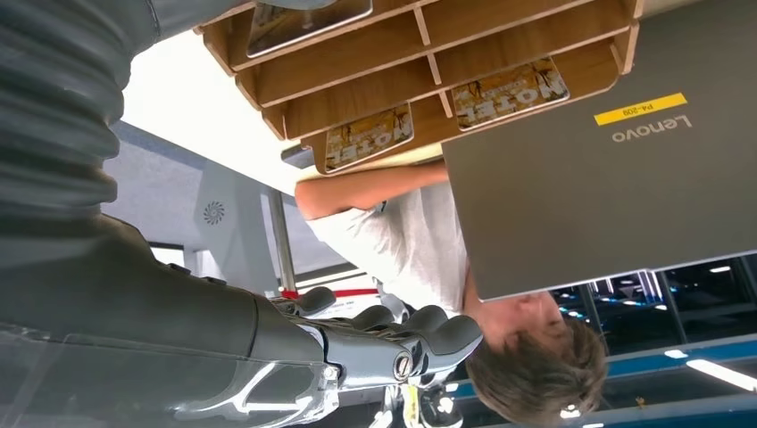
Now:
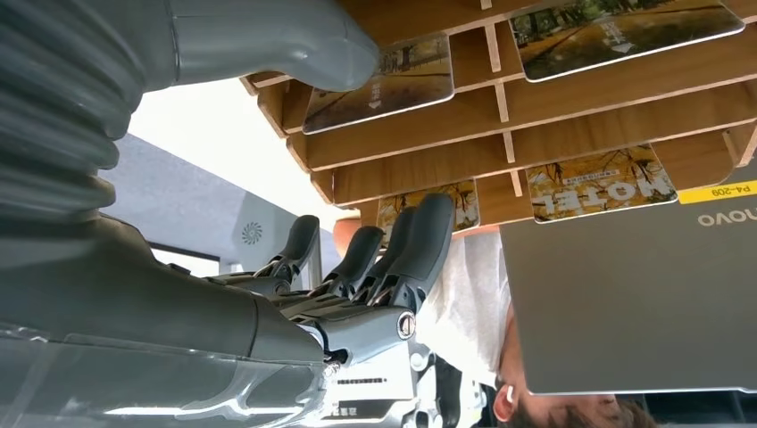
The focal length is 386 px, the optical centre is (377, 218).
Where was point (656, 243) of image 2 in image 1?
[579, 161]
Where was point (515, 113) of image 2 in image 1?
[435, 36]
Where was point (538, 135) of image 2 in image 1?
[459, 56]
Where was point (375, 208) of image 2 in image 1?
[324, 139]
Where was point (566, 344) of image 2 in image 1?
[508, 255]
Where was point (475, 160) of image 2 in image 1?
[407, 85]
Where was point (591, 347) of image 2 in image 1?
[529, 255]
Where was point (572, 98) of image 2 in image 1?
[482, 18]
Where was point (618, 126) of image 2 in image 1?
[524, 43]
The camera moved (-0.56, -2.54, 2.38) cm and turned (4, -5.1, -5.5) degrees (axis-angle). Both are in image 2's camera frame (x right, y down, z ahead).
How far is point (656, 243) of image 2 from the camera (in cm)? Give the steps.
In image 1: (579, 161)
Lens distortion: small
Without the rotation = (579, 161) rotated by (-4, 5.1, 5.5) degrees = (627, 208)
Parallax in y = 208 - 243 = -35 px
Pixels from centre = 208 - 218 = -10 px
Depth = (focal length · move down - pixels from centre · move ahead) / parallax = (386 · (-2.54) - (-10) · 2.38) / (-35) = (-980.44 - (-23.8)) / (-35) = -956.64 / (-35) = 27.3 cm
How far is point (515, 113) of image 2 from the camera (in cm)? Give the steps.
In image 1: (435, 36)
Lens distortion: small
Without the rotation = (435, 36) rotated by (-4, 5.1, 5.5) degrees = (484, 73)
Parallax in y = 73 - 113 = -40 px
Pixels from centre = 73 - 218 = -145 px
Depth = (focal length · move down - pixels from centre · move ahead) / parallax = (386 · (-2.54) - (-145) · 2.38) / (-40) = (-980.44 - (-345.1)) / (-40) = -635.34 / (-40) = 15.9 cm
